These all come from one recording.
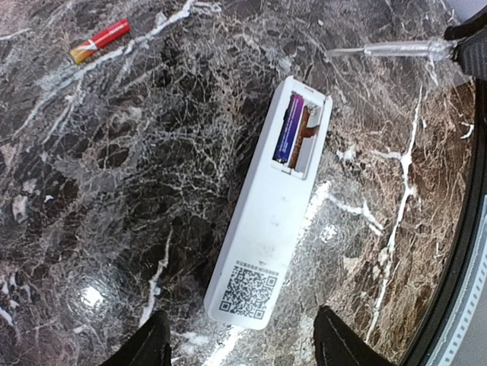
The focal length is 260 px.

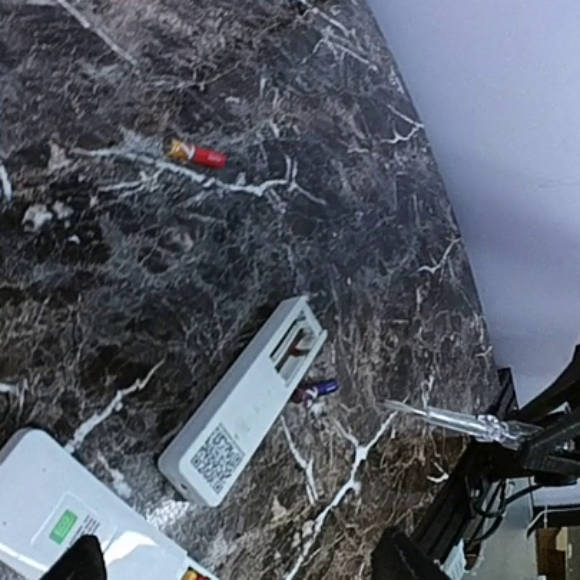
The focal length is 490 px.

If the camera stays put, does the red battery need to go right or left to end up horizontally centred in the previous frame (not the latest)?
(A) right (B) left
(A)
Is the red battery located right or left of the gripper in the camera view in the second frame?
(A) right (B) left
(B)
